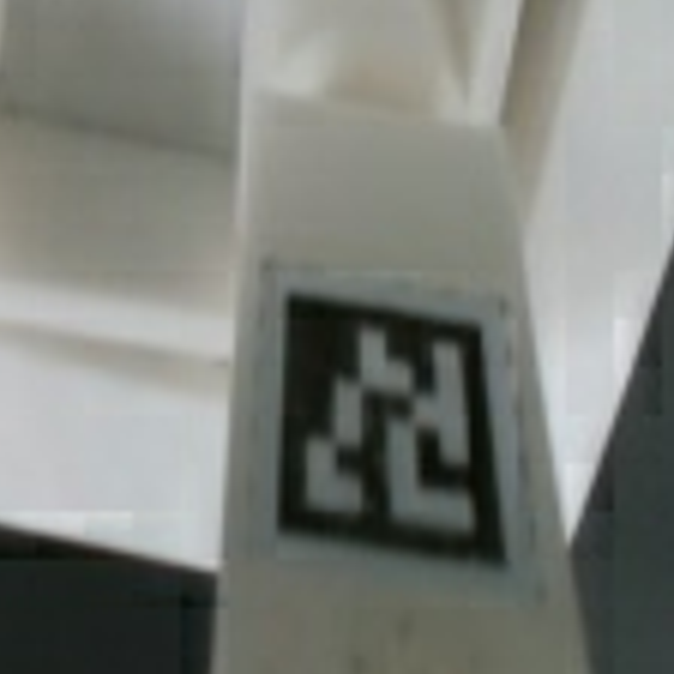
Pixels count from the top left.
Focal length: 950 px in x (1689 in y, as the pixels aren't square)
<question>Tell me the distance from the viewpoint to the surface at (99, 616).
A. 5cm
B. 13cm
C. 20cm
D. 8cm</question>
<answer>C. 20cm</answer>
<question>For this photo, is the surface at (3, 219) or the surface at (448, 333) closer to the camera?
A. the surface at (448, 333)
B. the surface at (3, 219)</question>
<answer>A. the surface at (448, 333)</answer>
<question>Work out how far the surface at (273, 297) is from the camera's viewpoint.
A. 10cm
B. 6cm</question>
<answer>A. 10cm</answer>
